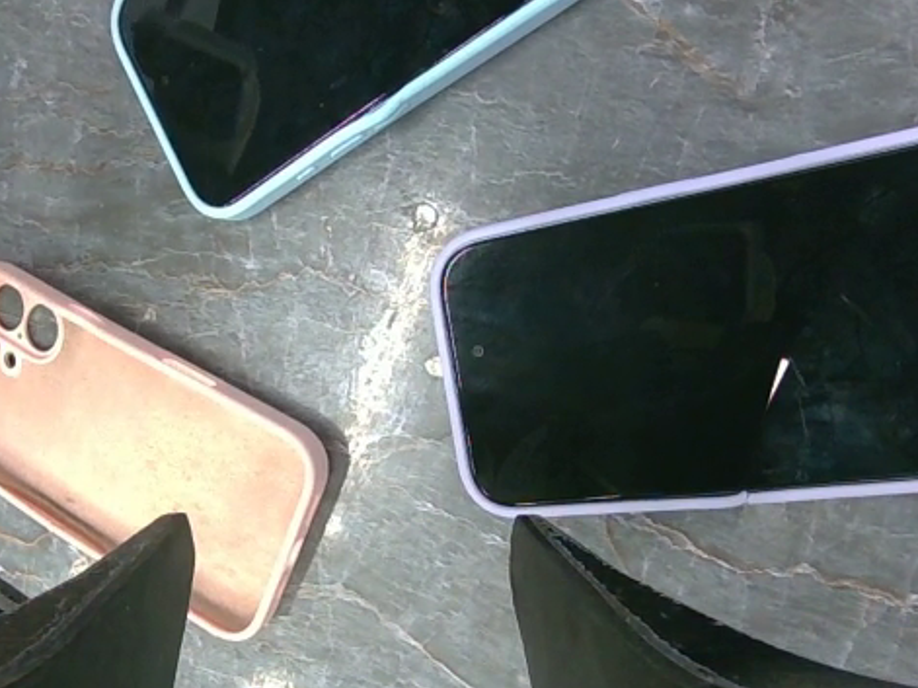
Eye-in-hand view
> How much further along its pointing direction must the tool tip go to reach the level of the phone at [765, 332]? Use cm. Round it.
4 centimeters
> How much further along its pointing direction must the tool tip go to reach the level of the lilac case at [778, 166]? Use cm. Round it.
7 centimeters
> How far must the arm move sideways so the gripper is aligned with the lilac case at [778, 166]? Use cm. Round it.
right by 9 centimeters
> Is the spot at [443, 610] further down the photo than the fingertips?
yes
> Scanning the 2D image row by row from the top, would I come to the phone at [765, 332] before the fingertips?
yes
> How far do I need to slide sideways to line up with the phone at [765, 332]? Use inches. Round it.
right by 4 inches
